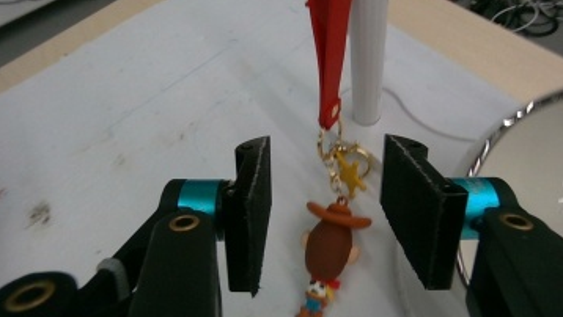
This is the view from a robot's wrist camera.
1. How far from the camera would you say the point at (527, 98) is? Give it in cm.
around 23.8cm
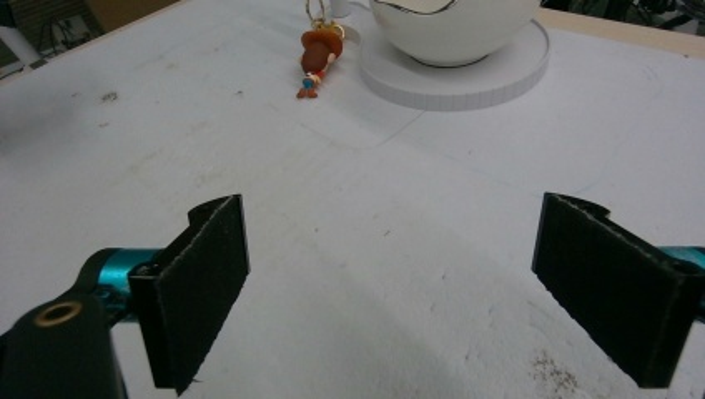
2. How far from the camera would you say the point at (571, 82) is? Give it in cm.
around 28.5cm
